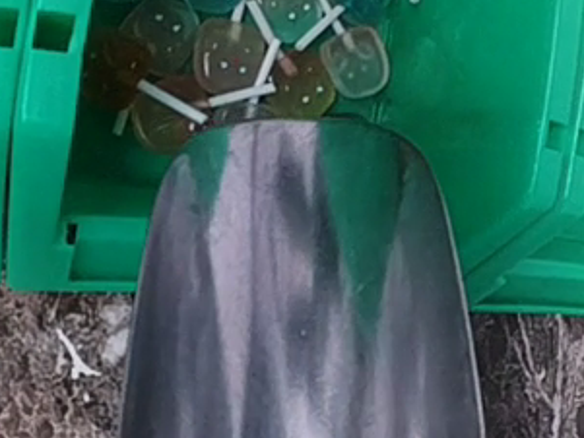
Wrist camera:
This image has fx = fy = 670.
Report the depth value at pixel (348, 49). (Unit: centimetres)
Approx. 19.7 centimetres
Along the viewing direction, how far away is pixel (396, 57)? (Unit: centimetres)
Approx. 20.0 centimetres
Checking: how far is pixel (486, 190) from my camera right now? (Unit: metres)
Approx. 0.157 metres
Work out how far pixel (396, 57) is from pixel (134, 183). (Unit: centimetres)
Approx. 8.8 centimetres
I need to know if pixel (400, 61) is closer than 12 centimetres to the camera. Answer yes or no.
No
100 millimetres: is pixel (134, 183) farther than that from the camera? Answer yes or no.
Yes
